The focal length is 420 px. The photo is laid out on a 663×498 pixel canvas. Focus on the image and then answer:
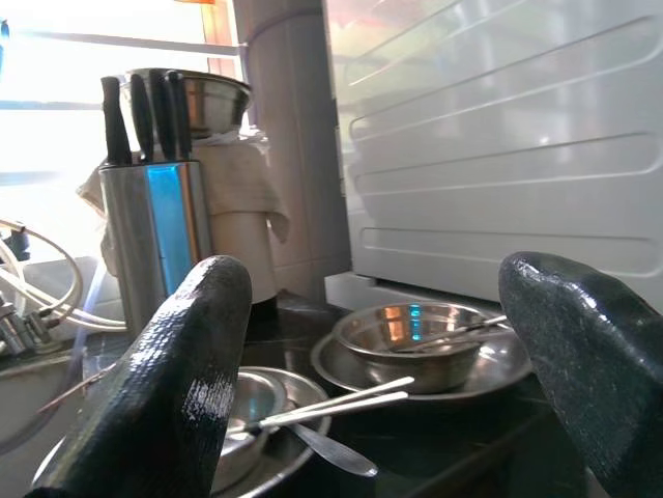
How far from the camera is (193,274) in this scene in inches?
3.50

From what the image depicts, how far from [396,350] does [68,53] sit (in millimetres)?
688

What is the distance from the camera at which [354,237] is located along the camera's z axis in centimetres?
69.9

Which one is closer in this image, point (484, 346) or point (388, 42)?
point (484, 346)

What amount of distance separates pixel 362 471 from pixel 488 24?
453 millimetres

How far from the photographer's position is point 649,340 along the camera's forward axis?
6.2 centimetres

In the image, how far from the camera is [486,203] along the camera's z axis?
1.552 feet

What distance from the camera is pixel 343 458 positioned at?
0.713 feet

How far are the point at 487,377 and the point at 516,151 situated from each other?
237mm

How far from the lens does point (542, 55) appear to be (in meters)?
0.403

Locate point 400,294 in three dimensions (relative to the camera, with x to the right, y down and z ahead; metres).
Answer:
(0.102, 0.077, 0.606)

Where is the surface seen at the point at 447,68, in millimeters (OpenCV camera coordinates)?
(141, -209, 500)

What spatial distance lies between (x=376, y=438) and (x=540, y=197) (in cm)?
28.6

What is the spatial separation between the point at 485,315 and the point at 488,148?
193mm

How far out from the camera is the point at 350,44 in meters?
0.647

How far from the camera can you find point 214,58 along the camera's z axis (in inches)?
30.71

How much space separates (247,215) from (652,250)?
48.9cm

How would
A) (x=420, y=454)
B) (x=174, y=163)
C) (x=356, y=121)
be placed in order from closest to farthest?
(x=420, y=454) → (x=174, y=163) → (x=356, y=121)

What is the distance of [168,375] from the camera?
60mm

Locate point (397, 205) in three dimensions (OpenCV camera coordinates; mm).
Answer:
(96, -52, 601)

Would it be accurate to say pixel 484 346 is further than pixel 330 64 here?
No

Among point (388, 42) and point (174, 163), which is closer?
point (174, 163)

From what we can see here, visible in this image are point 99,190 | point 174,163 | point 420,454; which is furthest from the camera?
point 99,190
